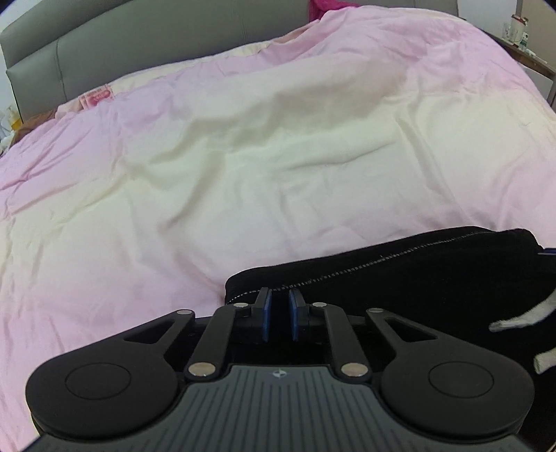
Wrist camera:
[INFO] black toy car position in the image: not in frame
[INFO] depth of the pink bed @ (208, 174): 26.5 cm
